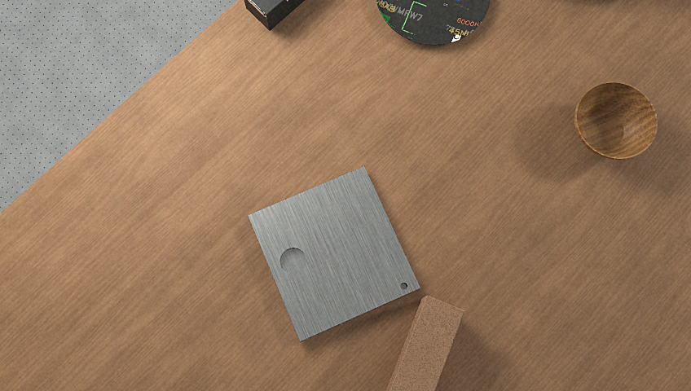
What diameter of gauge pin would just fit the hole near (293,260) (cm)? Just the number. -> 2.8
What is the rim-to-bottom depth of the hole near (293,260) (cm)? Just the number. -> 0.5
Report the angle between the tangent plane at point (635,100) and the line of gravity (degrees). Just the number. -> 24
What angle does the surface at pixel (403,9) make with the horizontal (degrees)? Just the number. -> 0
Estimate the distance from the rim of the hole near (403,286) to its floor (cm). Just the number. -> 1.1
